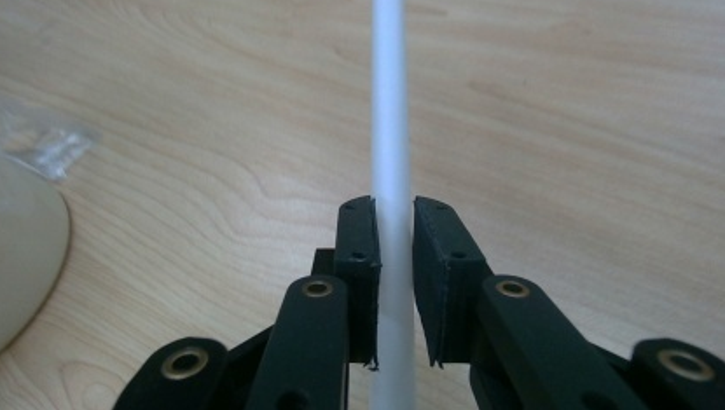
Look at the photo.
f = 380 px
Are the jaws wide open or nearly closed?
nearly closed
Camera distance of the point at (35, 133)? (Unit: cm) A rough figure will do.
27 cm
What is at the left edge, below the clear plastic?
a rounded beige object
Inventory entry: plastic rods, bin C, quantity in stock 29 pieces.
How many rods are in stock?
There are 29 pieces in stock.
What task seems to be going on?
gripping a white rod
